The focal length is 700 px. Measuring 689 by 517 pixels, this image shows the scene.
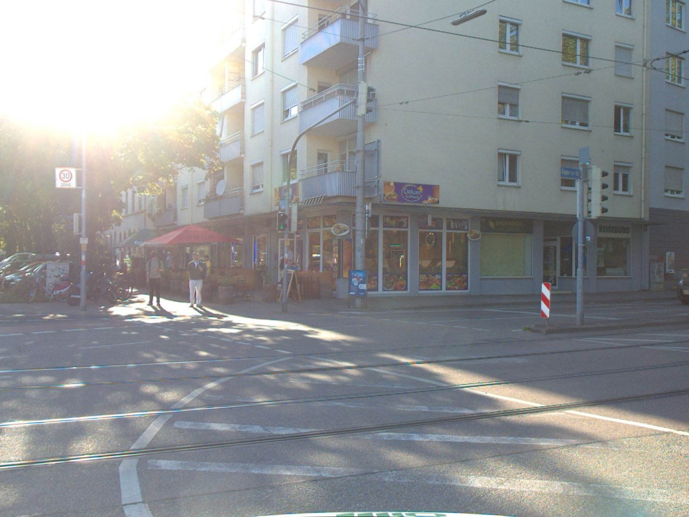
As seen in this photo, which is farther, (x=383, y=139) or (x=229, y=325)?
(x=383, y=139)

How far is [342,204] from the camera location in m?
26.1

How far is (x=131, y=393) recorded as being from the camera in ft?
27.2

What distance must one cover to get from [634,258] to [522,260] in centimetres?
665

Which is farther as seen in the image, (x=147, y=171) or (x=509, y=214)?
(x=509, y=214)

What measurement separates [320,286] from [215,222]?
11.5 metres

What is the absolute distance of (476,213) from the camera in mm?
27224

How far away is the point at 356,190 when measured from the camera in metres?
26.0

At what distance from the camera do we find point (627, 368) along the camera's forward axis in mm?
10355

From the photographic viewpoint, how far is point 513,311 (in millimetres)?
22953

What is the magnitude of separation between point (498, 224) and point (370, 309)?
8.96 metres

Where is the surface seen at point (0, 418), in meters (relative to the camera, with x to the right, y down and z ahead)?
(-3.45, 1.53, 7.04)

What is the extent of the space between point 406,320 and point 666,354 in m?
8.18

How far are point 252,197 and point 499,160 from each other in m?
12.3

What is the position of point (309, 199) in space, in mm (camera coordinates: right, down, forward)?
(-1393, -2265, 27908)

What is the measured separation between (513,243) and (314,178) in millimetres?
9376

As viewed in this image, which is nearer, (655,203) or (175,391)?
(175,391)

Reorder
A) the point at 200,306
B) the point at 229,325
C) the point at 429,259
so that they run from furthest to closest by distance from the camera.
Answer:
the point at 429,259 > the point at 200,306 > the point at 229,325

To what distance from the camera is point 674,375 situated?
9673mm

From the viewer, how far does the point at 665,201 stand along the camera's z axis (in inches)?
1382

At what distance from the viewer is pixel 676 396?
325 inches

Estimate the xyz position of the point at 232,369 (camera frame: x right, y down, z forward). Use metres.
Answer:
(-1.62, 1.53, 10.08)

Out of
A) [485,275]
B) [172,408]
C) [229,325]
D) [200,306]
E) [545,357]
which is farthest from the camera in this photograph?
[485,275]
